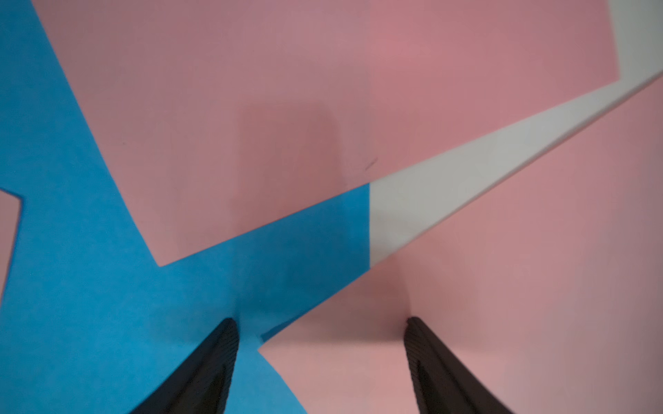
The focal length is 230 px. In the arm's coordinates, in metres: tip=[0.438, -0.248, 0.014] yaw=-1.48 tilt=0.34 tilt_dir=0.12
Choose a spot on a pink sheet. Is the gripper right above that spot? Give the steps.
Pink sheet: pixel (252, 107)
Spot straight below the gripper: (325, 320)
Error right in the image: about -0.027 m
Error up in the image: about 0.084 m
Image right, in the arm's axes = (cos(yaw), sin(yaw)) = (cos(-1.48), sin(-1.48)) = (0.091, -0.996)
Image up, in the arm's axes = (-sin(yaw), cos(yaw)) = (0.996, 0.091)
Move = error right * image right + error up * image up = -0.027 * (0.091, -0.996) + 0.084 * (0.996, 0.091) = (0.081, 0.035) m
Target = tip + move = (0.438, -0.248) + (0.081, 0.035) = (0.519, -0.213) m
Length of the move = sqrt(0.081^2 + 0.035^2) = 0.088 m
Lined up (within 0.02 m)? 0.088 >= 0.02, so no
